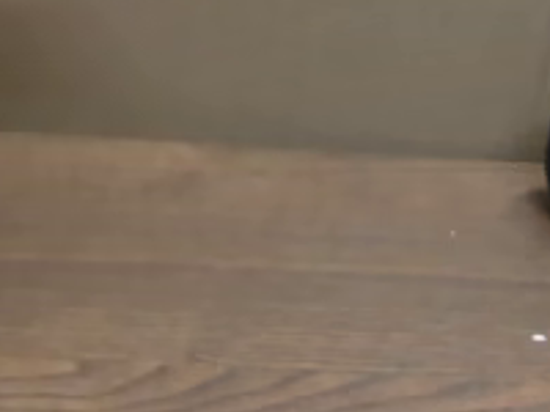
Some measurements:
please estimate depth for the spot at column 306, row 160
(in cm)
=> About 60.8 cm.
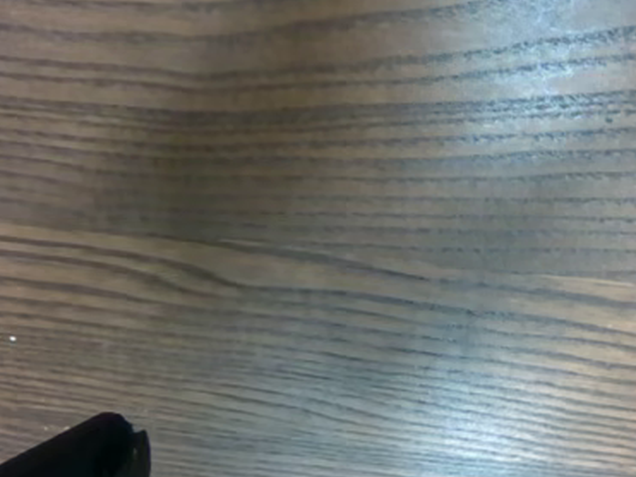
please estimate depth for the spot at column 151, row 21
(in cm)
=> About 16.7 cm.
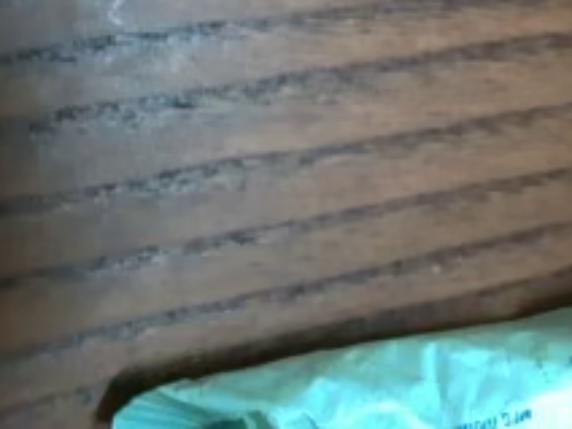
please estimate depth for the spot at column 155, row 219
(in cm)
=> About 9.6 cm.
